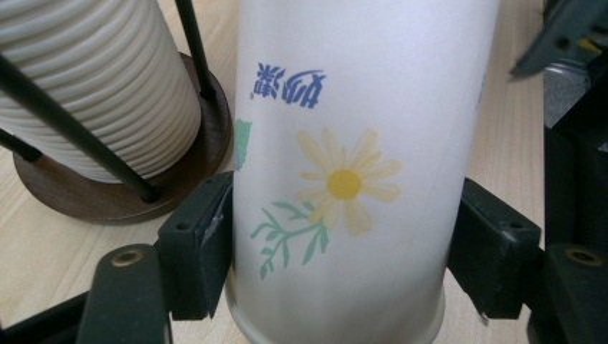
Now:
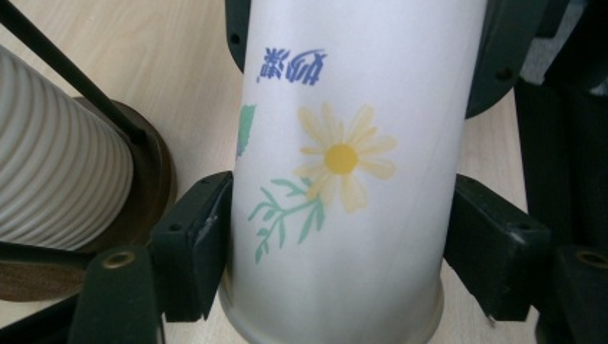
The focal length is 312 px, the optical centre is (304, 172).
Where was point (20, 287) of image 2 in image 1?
[81, 204]
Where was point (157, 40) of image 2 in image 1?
[230, 13]
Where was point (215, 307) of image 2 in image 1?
hidden
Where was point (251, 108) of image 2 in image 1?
moved
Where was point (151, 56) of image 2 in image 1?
[223, 25]
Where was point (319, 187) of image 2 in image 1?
moved
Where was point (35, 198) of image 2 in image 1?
[138, 119]
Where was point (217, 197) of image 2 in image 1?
on the gripper
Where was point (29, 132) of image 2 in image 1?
[155, 59]
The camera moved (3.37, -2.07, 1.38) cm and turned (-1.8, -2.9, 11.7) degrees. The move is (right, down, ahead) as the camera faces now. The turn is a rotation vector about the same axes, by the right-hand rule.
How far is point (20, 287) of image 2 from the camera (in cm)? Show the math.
In image 1: (81, 204)
Lens distortion: small
With the camera's turn undone = (81, 204) rotated by (1.8, 2.9, -11.7) degrees = (115, 235)
Shift in x = 115 - 20 = 95 px
Pixels from centre = 115 - 304 = -189 px
Depth = (focal length * move right - pixels from centre * move ahead) / shift = (312 * 3.37 - (-189) * 1.38) / 95 = (1051.44 - (-260.82)) / 95 = 1312.26 / 95 = 13.8 cm
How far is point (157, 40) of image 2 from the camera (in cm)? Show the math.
In image 1: (230, 13)
Lens distortion: small
With the camera's turn undone = (230, 13) rotated by (1.8, 2.9, -11.7) degrees = (214, 20)
Shift in x = 214 - 157 = 57 px
Pixels from centre = 214 - 304 = -90 px
Depth = (focal length * move right - pixels from centre * move ahead) / shift = (312 * 3.37 - (-90) * 1.38) / 57 = (1051.44 - (-124.2)) / 57 = 1175.64 / 57 = 20.6 cm
